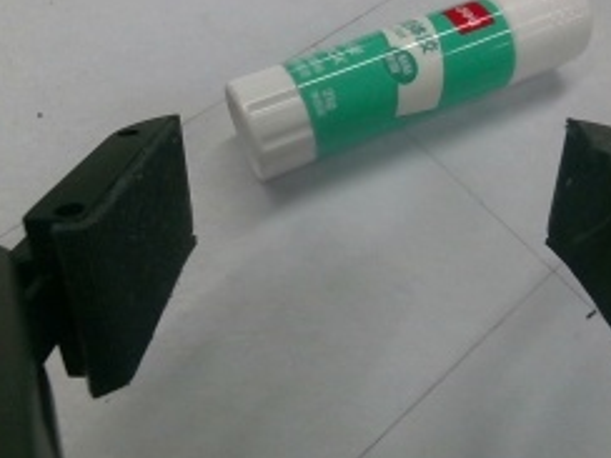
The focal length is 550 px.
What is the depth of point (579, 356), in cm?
12.4
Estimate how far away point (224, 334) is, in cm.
12.4
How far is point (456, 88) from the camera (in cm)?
13.8
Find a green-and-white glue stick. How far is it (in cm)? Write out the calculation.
Location: (349, 91)
Edges: (396, 25), (430, 111)
Size in the image = √((430 − 396)² + (111 − 25)²) = 92 px
True size ≈ 2.3 cm
Depth = focal length × true size / size in the image = 550 × 2.3 / 92 = 13.8 cm
